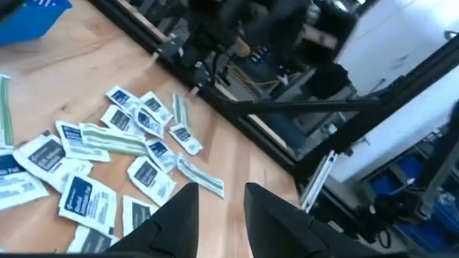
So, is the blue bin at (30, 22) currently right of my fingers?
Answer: No.
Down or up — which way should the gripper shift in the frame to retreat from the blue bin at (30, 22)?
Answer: Down.
